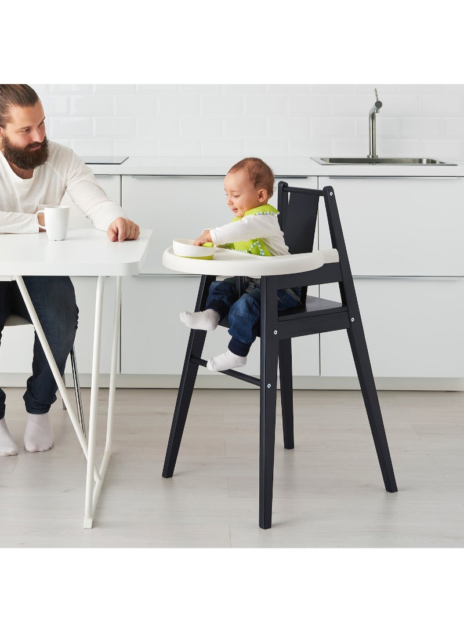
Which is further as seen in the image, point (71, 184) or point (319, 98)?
point (319, 98)

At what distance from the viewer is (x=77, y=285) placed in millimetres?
3178

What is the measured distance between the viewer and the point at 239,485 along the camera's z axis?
237 cm

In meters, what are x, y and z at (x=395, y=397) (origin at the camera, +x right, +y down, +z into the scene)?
(0.71, 0.35, 3.25)

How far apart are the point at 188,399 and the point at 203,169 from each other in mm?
1162

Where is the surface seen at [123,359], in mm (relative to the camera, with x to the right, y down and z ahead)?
(-468, 187, 3236)

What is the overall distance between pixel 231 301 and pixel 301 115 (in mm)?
1753

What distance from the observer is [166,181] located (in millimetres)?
3123

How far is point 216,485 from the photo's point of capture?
2363 millimetres

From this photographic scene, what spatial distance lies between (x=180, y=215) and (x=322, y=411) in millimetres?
1006

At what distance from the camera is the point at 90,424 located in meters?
2.03

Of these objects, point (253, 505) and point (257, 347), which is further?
point (257, 347)

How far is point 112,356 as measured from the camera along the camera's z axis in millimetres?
2381

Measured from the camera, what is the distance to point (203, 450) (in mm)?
2641

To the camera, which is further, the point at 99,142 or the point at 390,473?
the point at 99,142

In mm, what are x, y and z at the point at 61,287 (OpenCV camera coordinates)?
(-570, -96, 2504)

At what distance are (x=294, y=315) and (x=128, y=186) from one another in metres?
1.31

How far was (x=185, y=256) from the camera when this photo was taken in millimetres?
1983

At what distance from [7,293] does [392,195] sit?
1621mm

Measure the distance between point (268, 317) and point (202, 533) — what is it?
0.62 m

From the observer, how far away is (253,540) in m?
2.02

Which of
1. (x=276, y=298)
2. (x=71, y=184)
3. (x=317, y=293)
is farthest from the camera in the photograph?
(x=317, y=293)

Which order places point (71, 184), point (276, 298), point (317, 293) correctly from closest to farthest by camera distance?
1. point (276, 298)
2. point (71, 184)
3. point (317, 293)
